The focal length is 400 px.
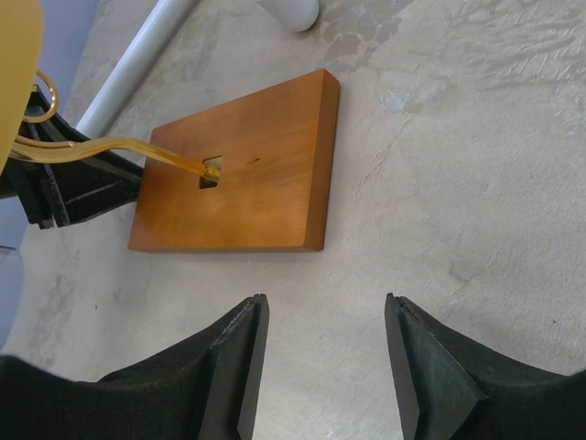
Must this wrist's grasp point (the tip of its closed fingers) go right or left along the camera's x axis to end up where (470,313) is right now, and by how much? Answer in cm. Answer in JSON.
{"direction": "right", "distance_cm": 7.2}

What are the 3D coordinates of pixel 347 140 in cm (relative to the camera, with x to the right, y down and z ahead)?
(3.6, -5.2, 26.1)

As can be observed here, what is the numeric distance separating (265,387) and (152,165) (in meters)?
0.232

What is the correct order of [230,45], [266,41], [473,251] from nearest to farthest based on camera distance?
[473,251], [266,41], [230,45]

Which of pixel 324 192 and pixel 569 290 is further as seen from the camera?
pixel 324 192

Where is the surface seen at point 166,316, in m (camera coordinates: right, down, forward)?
(-0.107, 0.082, 0.348)

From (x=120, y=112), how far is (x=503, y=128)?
0.463 m

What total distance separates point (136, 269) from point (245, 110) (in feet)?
0.646

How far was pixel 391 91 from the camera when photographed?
247mm

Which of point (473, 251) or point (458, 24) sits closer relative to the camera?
point (473, 251)

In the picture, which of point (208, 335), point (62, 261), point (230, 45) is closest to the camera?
point (208, 335)

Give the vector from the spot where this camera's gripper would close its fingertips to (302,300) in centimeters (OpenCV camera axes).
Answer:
(-0.7, 2.3, 10.6)

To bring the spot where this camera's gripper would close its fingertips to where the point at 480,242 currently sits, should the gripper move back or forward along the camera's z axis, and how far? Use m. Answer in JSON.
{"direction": "forward", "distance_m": 0.040}

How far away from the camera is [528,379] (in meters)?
0.063

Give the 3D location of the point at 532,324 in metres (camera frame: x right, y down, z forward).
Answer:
(0.105, 0.046, 0.163)

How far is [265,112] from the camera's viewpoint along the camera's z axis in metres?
0.289

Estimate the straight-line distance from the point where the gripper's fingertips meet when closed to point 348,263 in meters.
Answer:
0.091

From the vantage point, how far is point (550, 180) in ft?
0.565

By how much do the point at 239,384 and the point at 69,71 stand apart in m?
0.731

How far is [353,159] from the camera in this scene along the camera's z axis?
25.3 cm

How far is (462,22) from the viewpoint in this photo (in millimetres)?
224

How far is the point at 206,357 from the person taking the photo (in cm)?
8.7

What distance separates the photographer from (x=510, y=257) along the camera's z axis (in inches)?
6.94

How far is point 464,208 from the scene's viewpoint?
0.645 ft

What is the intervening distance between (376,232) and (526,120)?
0.097 meters

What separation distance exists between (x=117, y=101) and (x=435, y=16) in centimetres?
39.7

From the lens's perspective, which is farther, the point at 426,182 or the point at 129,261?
the point at 129,261
